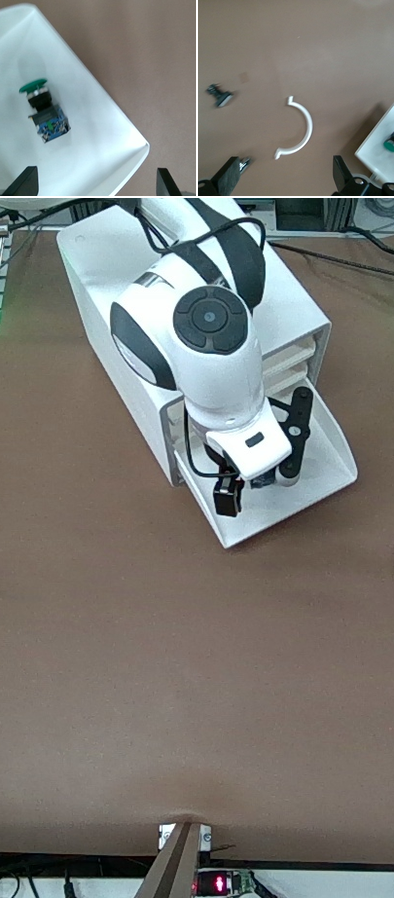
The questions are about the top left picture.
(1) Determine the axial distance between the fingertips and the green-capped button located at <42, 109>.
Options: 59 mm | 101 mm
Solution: 101 mm
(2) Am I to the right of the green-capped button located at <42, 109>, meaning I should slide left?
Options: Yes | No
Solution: Yes
